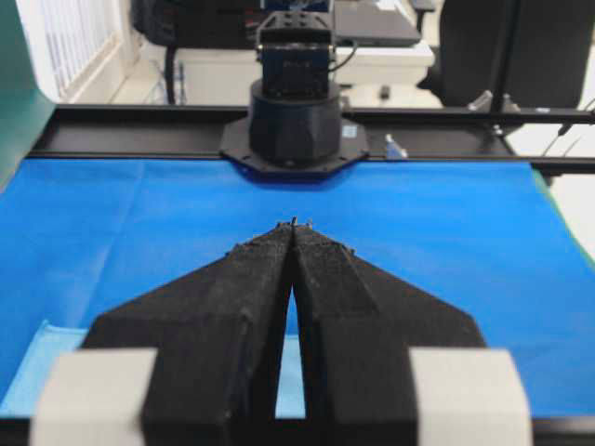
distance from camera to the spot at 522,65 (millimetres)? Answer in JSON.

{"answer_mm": 1312}

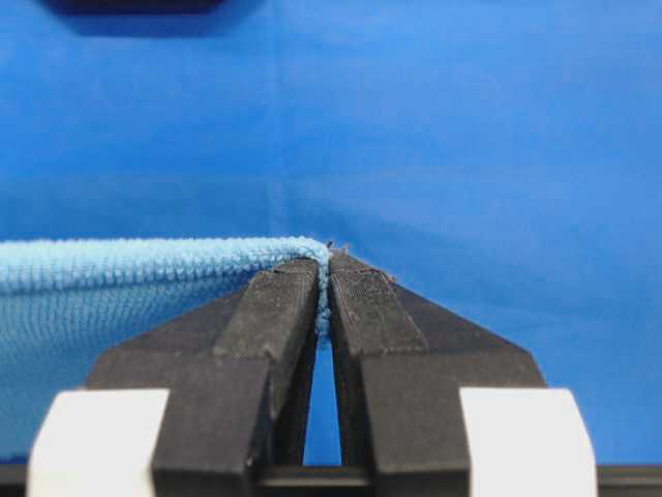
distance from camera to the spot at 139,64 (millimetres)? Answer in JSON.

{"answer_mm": 352}

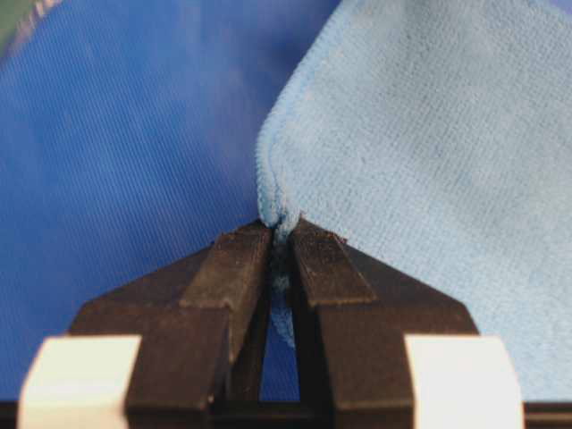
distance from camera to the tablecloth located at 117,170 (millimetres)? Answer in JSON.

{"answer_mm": 200}

